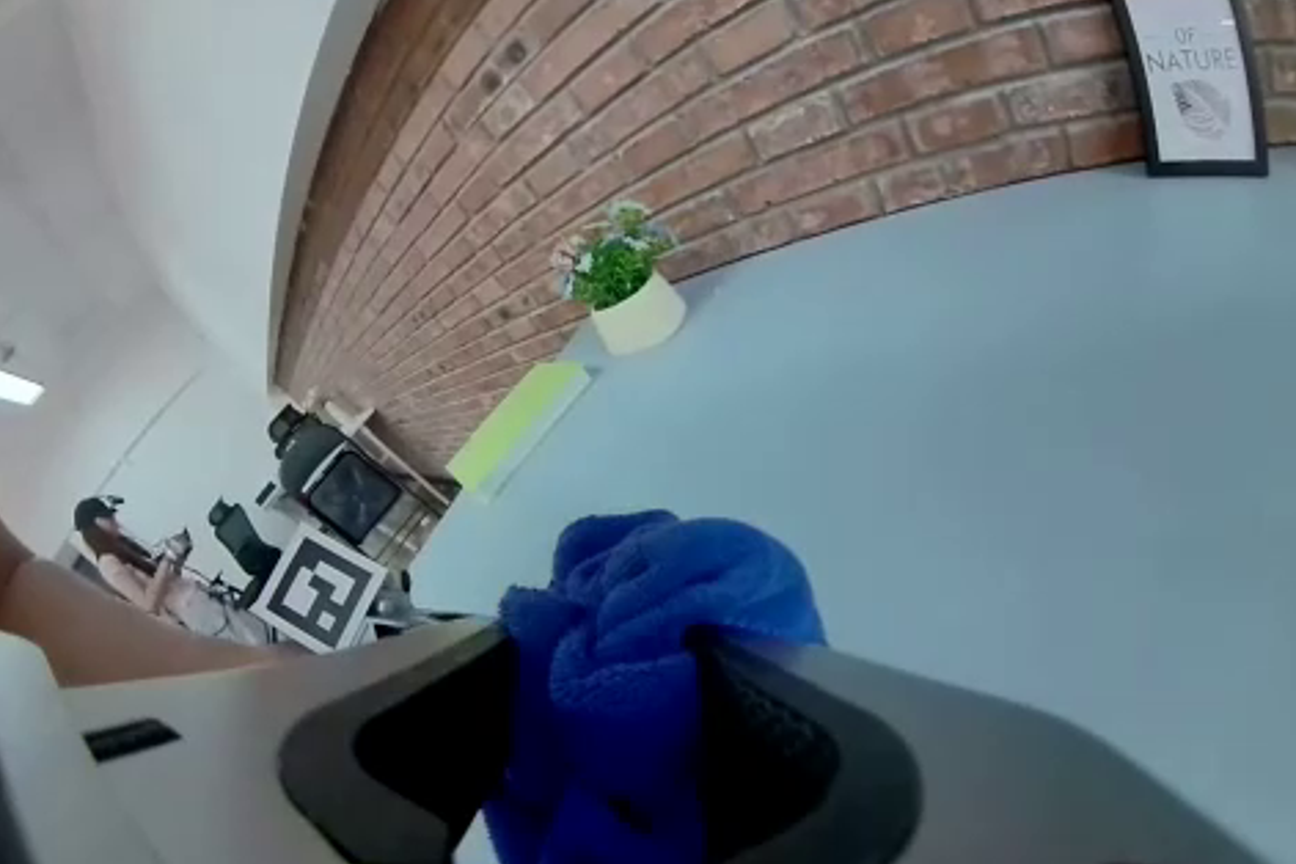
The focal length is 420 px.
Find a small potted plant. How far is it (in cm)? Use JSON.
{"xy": [603, 268], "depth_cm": 52.0}
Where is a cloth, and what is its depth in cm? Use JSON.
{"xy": [612, 766], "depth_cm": 7.1}
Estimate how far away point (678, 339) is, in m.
0.542
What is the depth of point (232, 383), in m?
3.227
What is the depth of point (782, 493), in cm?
29.1
